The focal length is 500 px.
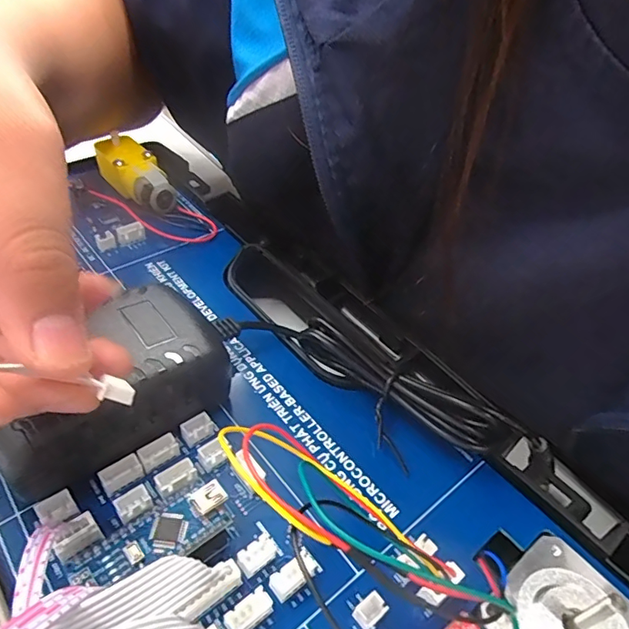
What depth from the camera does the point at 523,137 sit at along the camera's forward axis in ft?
0.537

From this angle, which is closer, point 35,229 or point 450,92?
point 35,229

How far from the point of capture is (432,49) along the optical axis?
15.8cm

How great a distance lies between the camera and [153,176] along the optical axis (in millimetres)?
261

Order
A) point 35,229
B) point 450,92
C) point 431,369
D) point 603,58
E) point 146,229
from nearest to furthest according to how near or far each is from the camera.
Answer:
point 35,229 → point 603,58 → point 450,92 → point 431,369 → point 146,229

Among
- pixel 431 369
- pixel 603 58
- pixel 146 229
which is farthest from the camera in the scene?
pixel 146 229

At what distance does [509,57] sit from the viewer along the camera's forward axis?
0.508 feet

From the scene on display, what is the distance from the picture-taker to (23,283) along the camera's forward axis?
11.3 centimetres

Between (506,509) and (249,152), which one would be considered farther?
(249,152)

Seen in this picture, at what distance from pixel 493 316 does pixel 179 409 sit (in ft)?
0.417

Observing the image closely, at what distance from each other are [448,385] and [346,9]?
0.144 m

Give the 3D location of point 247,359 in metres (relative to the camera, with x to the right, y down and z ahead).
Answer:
(-0.028, 0.019, 0.210)

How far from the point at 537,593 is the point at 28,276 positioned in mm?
169

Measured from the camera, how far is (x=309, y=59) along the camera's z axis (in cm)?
17.1

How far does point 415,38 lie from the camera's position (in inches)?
6.23

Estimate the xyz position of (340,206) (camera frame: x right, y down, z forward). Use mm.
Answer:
(10, -40, 189)

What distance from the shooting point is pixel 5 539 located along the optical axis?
15.1 cm

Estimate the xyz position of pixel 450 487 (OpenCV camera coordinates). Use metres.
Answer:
(0.048, 0.061, 0.177)

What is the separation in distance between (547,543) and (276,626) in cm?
9.1

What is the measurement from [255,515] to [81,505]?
55 millimetres

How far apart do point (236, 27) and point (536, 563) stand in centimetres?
22.1

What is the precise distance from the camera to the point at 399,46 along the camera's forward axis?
160 millimetres

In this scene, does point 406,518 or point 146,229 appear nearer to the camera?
point 406,518
